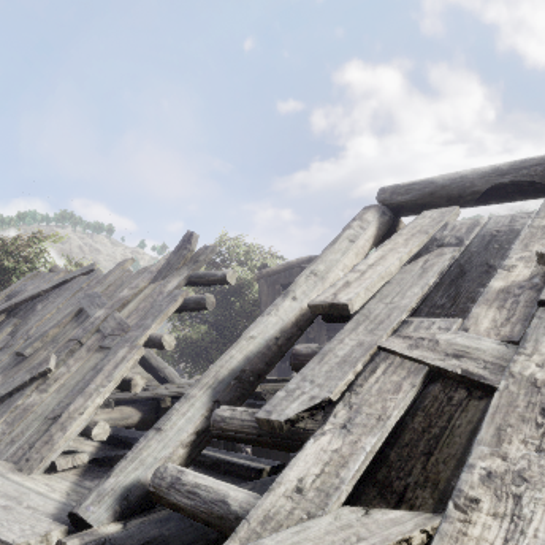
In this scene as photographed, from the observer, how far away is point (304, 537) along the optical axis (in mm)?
2067

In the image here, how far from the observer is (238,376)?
4.42 meters

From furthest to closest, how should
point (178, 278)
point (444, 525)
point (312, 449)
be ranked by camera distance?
point (178, 278) > point (312, 449) > point (444, 525)

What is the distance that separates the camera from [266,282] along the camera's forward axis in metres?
21.7

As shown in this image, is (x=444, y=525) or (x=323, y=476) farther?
(x=323, y=476)

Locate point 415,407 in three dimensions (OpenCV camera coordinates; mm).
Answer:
(732, 727, 2850)

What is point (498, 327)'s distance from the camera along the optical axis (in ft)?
10.9

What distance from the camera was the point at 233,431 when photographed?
3263 millimetres

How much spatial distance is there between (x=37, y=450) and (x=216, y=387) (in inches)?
98.5

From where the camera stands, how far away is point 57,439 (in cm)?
520

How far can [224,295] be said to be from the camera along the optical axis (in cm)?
3002

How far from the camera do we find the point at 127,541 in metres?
3.14

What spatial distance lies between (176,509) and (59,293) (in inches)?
319

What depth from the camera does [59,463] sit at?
4.99 metres

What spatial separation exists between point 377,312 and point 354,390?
96cm

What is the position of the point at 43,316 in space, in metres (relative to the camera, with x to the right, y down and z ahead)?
(-4.34, 0.84, 8.98)

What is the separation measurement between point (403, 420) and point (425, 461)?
1.08ft

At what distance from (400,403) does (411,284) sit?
5.18 feet

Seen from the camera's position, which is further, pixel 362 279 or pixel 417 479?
pixel 362 279

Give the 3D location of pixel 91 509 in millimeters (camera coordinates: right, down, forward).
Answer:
(-1253, 1635, 3295)

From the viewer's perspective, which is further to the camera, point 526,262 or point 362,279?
point 362,279

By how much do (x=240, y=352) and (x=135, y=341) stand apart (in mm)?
2460

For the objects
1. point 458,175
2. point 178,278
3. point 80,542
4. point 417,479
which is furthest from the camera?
point 178,278
